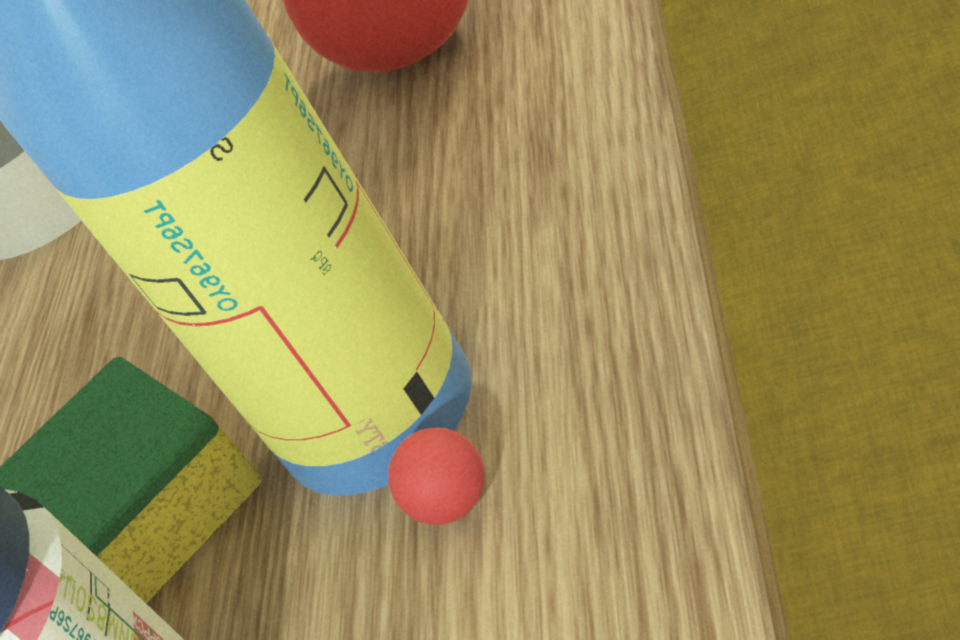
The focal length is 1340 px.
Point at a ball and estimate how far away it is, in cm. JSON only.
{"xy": [436, 476], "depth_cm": 35.7}
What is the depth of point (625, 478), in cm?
36.1
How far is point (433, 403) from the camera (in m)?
0.390
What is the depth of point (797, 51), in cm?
169.0
